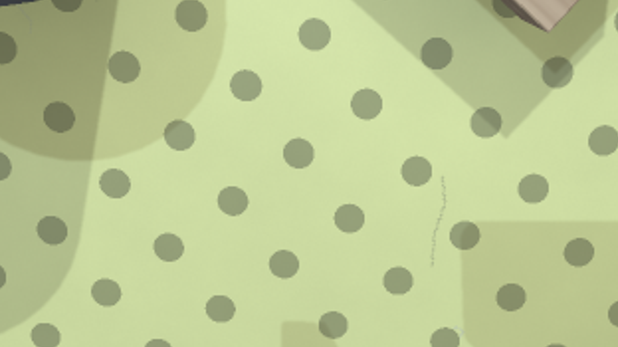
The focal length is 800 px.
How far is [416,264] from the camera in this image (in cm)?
23.6

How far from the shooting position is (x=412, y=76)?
0.727 feet

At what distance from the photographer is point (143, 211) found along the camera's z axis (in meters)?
0.240

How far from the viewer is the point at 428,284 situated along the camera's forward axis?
23.7 centimetres

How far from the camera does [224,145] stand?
0.232 m

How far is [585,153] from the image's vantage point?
0.222 meters

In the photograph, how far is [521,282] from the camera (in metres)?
0.234

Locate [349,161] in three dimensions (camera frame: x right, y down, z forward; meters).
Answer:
(0.012, -0.003, 0.230)

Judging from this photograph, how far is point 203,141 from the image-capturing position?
23.3 cm

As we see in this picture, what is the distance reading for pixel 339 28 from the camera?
0.220 m
